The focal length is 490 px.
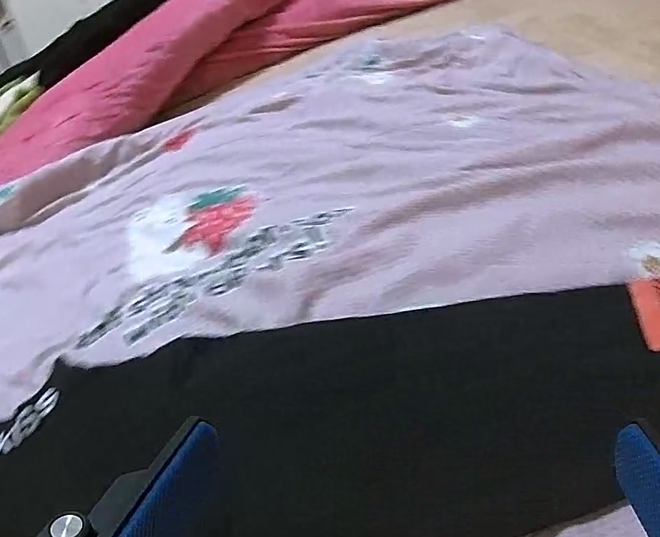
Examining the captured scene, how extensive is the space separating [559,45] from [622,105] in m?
0.27

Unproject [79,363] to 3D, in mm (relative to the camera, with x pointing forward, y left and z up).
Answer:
(341, 200, -71)

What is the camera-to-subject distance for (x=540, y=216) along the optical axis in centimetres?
28.9

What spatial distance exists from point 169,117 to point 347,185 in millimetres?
534

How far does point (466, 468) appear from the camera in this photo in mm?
188

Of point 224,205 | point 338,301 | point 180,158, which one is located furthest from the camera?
point 180,158

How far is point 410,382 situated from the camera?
233 millimetres

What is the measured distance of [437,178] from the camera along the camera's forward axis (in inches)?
14.03

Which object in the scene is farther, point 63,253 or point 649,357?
point 63,253

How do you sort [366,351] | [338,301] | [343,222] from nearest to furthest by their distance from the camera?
[366,351] < [338,301] < [343,222]

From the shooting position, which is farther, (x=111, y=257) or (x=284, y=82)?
(x=284, y=82)

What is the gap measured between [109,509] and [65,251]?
1.689 feet

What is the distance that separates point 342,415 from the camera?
9.05 inches

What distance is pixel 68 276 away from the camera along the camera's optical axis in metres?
0.47

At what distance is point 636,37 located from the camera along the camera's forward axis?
51.5 cm

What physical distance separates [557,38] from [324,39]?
434mm

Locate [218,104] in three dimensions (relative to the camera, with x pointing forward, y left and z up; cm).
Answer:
(71.0, 17.8, 25.1)

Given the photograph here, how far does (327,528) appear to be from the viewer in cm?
18.3

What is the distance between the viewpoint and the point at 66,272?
0.47m

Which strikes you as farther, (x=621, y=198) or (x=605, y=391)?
(x=621, y=198)

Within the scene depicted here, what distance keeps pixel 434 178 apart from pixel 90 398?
300mm

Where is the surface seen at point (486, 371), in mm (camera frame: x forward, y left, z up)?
(222, -75, -50)

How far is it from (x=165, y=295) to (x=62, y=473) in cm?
16.4
